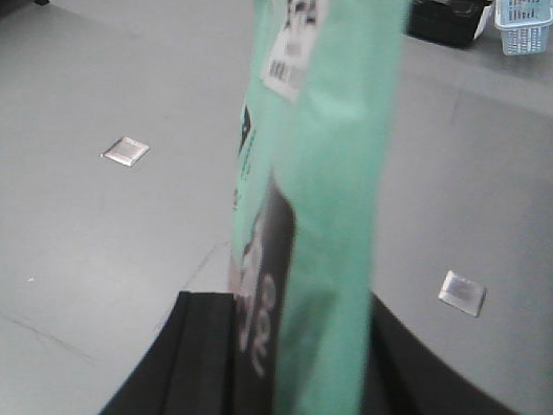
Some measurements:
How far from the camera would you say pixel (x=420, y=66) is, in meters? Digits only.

2.284

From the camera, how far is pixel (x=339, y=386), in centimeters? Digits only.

8.6

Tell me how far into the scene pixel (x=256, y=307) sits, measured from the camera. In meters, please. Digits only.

0.098

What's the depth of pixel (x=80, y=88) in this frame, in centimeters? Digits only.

194.7

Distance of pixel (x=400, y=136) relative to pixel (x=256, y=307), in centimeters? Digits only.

190.3

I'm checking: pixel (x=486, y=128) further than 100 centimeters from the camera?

Yes.

